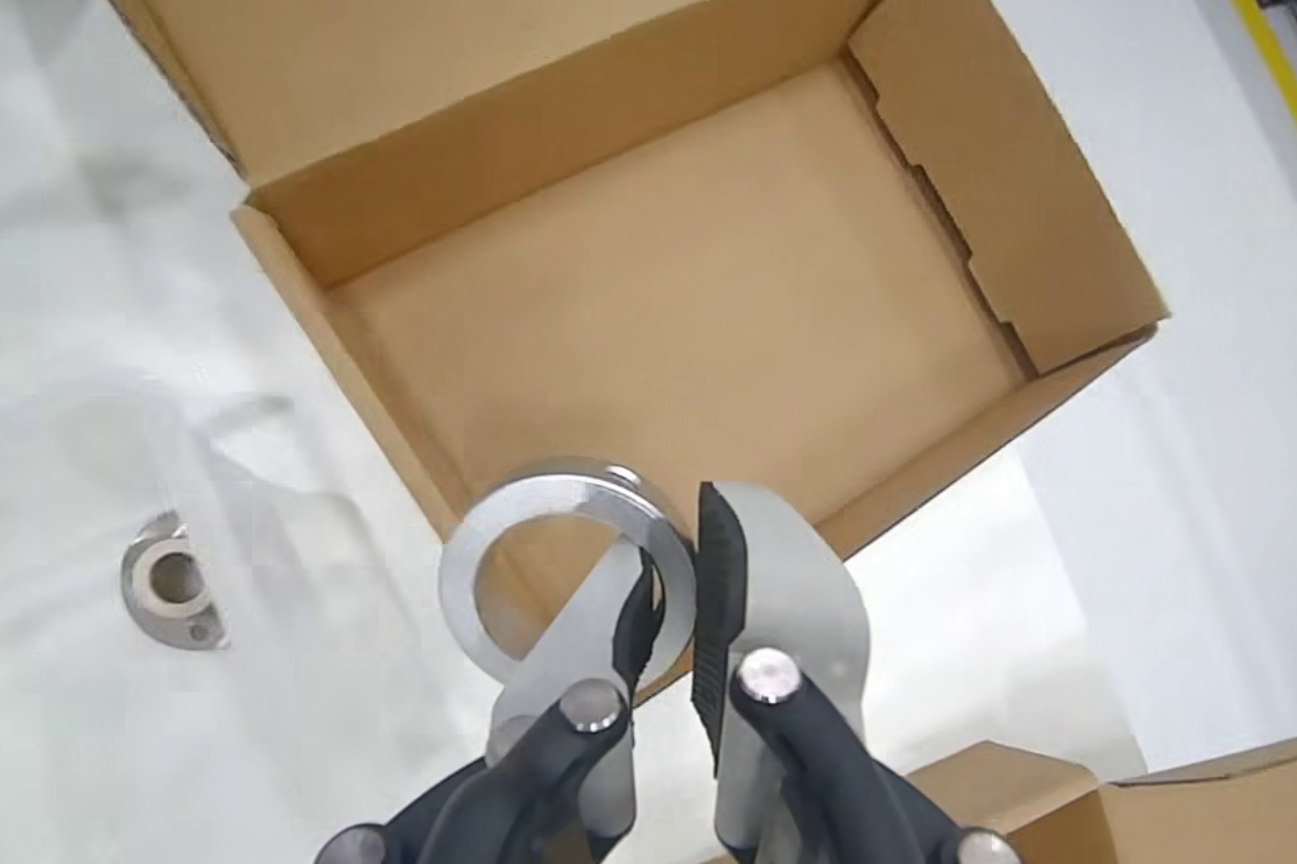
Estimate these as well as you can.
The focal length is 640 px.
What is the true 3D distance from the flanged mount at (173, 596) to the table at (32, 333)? Best guess: 12.3 cm.
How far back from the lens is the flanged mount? Roughly 24.5 cm from the viewpoint.
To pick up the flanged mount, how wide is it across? Just about 3.1 cm.
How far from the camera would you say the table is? Around 24.0 cm.
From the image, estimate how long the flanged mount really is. About 5.0 cm, I think.
